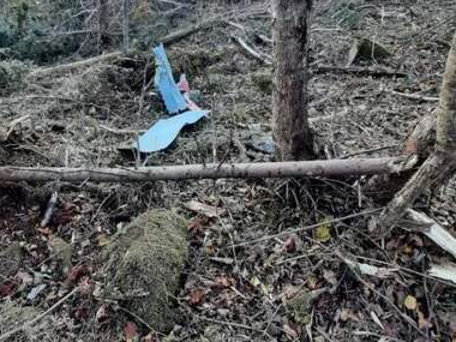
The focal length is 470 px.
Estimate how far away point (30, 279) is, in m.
2.810
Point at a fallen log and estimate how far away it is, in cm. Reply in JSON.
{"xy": [208, 172], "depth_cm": 299.5}
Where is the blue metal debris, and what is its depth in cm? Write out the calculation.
Location: (172, 107)
Opposite edges: (162, 45), (165, 148)
Size in pixels = sqrt((165 - 162)^2 + (148 - 45)^2) = 103 px
Actual size: about 75.9 cm
Depth = focal length * actual size / size in pixels = 470 * 75.9 / 103 = 346.3 cm
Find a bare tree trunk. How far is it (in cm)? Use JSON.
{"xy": [447, 118], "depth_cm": 222.6}
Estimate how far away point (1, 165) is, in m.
3.144
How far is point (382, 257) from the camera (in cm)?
265.3
